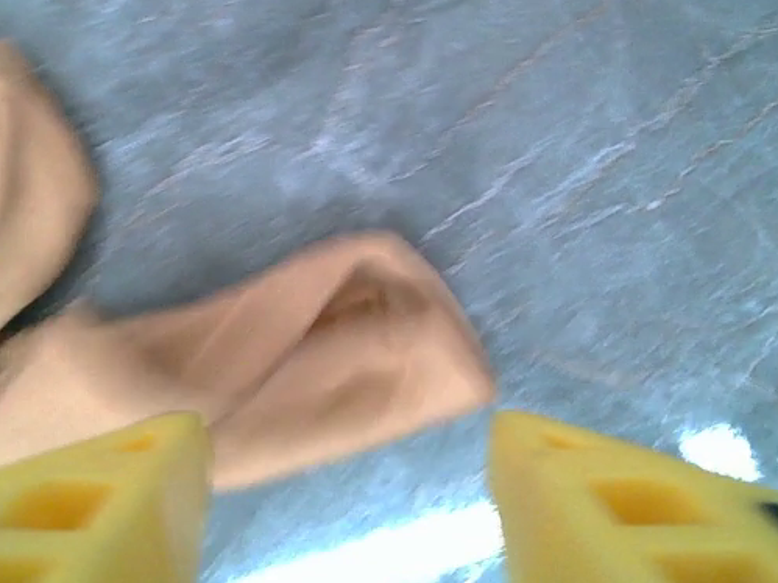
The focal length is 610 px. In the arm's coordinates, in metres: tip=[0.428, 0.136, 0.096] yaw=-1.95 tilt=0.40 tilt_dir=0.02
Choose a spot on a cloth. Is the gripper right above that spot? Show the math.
Cloth: pixel (345, 348)
Where the gripper would land: (390, 322)
Error right in the image ~ -0.011 m
Error up in the image ~ -0.008 m
Image right, in the arm's axes = (cos(yaw), sin(yaw)) = (cos(-1.95), sin(-1.95)) = (-0.370, -0.929)
Image up, in the arm's axes = (-sin(yaw), cos(yaw)) = (0.929, -0.370)
Move = error right * image right + error up * image up = -0.011 * (-0.370, -0.929) + (-0.008) * (0.929, -0.370) = (-0.003, 0.013) m
New position = tip + move = (0.428, 0.136) + (-0.003, 0.013) = (0.425, 0.149) m
Distance to move = sqrt((-0.003)**2 + 0.013**2) = 0.013 m
Lined up (within 0.02 m)? 0.013 < 0.02, so yes
